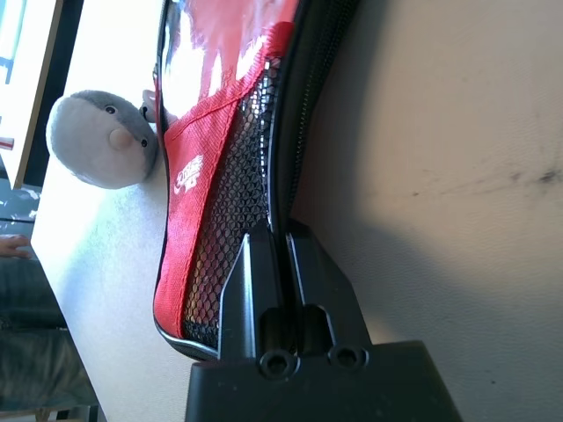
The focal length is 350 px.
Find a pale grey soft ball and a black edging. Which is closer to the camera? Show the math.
Pale grey soft ball: at (101, 141), depth ≈ 25.0 cm
Black edging: at (286, 176), depth ≈ 12.3 cm
Comparison: 12.3 < 25.0
Answer: black edging
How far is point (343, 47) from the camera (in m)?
0.15
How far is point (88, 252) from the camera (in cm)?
36.4
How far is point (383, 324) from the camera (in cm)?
12.2
